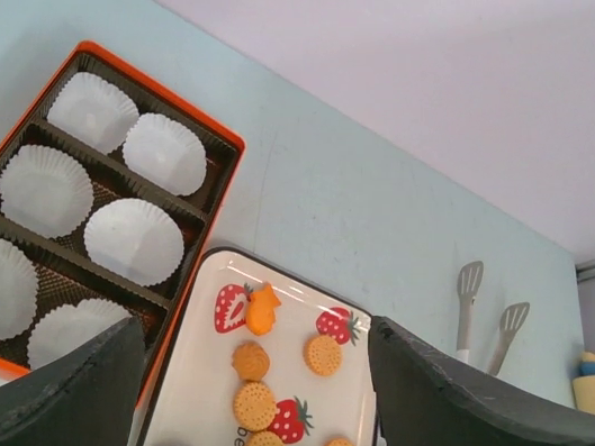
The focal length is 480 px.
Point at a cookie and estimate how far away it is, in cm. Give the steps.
Position in the image: (254, 404)
Edges: (254, 382), (254, 430)
Span in the image = 430 - 382 = 48 px
True span: about 4.8 cm
Depth = focal length * true span / span in the image = 480 * 4.8 / 48 = 48.0 cm
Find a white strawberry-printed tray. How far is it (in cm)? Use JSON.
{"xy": [199, 376], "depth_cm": 48.4}
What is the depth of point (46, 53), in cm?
51.9
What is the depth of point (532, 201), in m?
0.822
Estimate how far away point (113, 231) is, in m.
0.491
